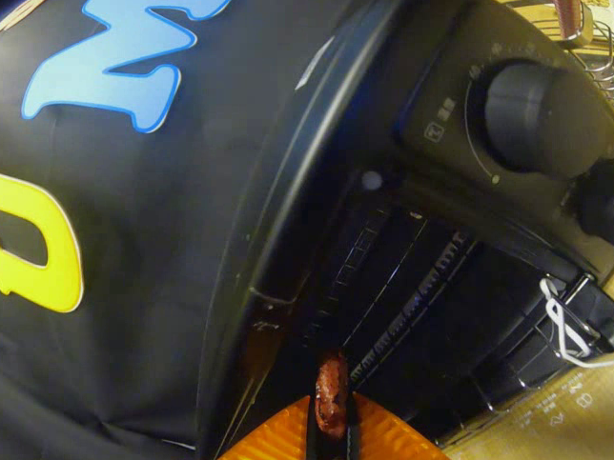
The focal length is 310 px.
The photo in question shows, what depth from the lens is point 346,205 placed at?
2.87 inches

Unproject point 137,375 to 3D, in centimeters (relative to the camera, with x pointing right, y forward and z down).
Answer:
(-34.7, 47.5, 31.3)

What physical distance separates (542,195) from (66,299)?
0.66 m

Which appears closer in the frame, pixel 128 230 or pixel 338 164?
pixel 338 164

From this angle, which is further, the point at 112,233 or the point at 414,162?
the point at 112,233

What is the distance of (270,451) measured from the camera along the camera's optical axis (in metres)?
0.07

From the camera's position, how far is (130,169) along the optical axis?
384 mm

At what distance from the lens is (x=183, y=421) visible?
51.2 cm

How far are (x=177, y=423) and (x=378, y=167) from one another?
28.55 inches

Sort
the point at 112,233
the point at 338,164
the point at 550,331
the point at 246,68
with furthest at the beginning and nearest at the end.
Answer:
the point at 112,233 → the point at 246,68 → the point at 550,331 → the point at 338,164

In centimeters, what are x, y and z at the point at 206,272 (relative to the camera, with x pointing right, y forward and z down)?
(-16.3, 46.9, 7.5)

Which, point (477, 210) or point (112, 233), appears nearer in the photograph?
point (477, 210)

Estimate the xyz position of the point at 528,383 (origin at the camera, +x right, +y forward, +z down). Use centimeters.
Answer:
(14.5, 13.5, 10.8)

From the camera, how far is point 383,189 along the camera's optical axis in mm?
76

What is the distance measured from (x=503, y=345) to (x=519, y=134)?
0.17m

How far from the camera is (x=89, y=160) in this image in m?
0.37

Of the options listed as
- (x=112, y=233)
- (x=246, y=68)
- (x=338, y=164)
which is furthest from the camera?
(x=112, y=233)

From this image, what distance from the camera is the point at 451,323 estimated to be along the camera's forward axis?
0.684 feet

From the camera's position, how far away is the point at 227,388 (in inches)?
4.09

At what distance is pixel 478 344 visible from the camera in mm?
182

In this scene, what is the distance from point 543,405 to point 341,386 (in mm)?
148

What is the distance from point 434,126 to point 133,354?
0.62 m

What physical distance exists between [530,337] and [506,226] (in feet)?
0.39
